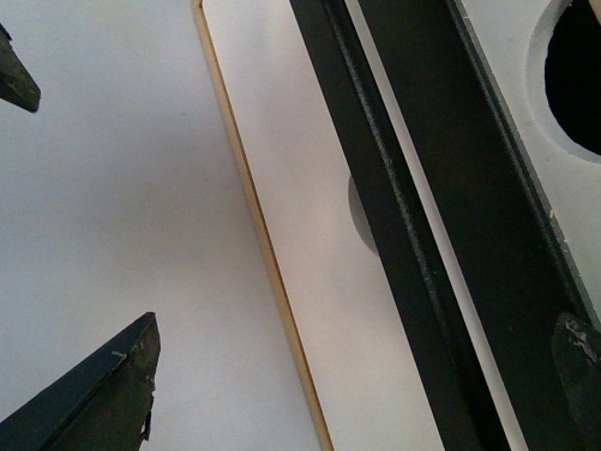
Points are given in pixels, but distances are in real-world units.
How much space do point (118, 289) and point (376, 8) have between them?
0.172 meters

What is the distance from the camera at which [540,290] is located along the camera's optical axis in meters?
0.108

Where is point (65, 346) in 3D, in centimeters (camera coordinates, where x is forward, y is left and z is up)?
(21.3, 10.4, -5.4)

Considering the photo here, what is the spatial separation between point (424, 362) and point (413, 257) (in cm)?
2.4

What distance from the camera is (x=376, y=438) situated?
196 mm

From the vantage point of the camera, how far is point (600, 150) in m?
0.101

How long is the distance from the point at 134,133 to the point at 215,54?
67mm

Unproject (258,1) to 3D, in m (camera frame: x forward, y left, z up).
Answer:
(0.216, 0.019, 0.102)

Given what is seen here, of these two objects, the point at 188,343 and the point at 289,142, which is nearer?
the point at 289,142

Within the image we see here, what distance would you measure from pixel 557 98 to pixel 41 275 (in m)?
0.215

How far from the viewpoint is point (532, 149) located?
0.111m

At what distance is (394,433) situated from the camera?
18.3 centimetres

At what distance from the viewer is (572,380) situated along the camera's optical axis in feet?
0.302

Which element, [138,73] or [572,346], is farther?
[138,73]

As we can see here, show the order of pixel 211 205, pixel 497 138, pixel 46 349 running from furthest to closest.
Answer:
pixel 211 205
pixel 46 349
pixel 497 138

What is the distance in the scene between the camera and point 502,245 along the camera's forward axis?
0.371 feet

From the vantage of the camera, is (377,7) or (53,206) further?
(53,206)

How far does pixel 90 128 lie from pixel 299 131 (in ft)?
0.384

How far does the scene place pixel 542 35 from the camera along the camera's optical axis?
105 millimetres

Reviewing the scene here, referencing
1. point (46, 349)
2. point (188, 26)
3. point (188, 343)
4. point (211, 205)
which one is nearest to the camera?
point (46, 349)

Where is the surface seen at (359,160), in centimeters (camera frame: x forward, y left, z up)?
(11.5, -1.4, 1.6)

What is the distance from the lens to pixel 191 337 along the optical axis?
0.774 feet

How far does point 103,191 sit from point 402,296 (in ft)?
0.602
